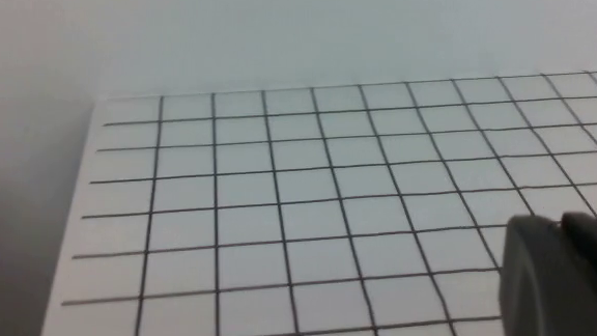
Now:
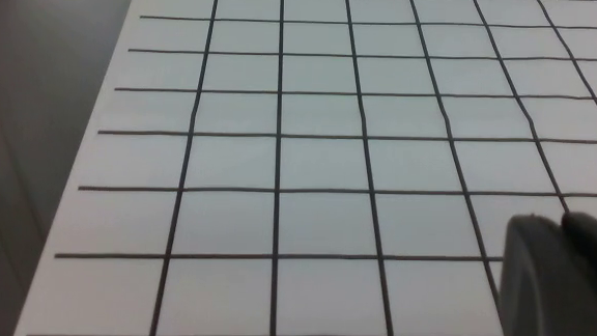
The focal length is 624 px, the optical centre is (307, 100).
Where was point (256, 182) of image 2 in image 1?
out of view
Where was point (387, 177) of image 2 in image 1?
out of view
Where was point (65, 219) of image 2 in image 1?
out of view
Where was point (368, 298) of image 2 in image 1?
out of view
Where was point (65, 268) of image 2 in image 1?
out of view
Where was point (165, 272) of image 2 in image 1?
out of view
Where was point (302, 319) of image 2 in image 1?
out of view
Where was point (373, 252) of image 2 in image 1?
out of view
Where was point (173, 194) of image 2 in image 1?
out of view
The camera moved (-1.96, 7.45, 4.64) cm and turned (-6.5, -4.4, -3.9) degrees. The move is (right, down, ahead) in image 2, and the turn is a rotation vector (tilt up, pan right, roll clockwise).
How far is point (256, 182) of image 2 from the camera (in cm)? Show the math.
Same point in image 1: out of view, so can't triangulate
Estimated depth ≈ 37.4 cm
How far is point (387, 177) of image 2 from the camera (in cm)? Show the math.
Same point in image 1: out of view, so can't triangulate
Estimated depth ≈ 38.2 cm
